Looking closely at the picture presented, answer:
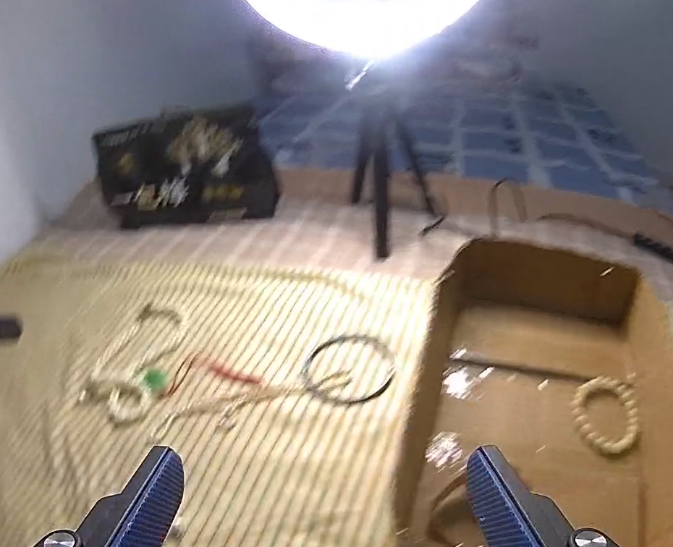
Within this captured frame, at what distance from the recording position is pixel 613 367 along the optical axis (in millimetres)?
305

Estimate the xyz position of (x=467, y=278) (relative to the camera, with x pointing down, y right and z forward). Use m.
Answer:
(0.002, 0.114, 0.380)

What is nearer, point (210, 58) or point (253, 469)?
point (253, 469)

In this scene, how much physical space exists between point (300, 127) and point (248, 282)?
0.562m

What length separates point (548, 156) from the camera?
737mm

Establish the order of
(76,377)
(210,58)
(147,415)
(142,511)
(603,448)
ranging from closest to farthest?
(142,511) → (603,448) → (147,415) → (76,377) → (210,58)

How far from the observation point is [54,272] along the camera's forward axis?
0.496 m

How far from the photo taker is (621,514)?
207 mm

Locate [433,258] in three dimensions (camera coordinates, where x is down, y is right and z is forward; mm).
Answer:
(-17, 100, 458)

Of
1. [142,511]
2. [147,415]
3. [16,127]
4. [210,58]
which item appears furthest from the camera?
[210,58]

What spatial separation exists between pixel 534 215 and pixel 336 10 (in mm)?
336

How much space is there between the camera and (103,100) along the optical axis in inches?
28.04

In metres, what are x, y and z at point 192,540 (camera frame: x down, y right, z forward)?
(0.163, -0.090, 0.230)

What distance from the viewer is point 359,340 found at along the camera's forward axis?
365mm

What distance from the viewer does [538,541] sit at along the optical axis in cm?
6.8

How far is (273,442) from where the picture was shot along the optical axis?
0.288 m

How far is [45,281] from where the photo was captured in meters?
0.482

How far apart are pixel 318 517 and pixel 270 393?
0.107 metres

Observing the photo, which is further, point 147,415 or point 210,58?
point 210,58

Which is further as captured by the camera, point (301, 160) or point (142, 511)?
point (301, 160)

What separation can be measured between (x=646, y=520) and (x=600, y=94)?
1.643 meters

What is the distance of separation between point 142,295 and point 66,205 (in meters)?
0.379

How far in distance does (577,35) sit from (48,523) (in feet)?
6.001
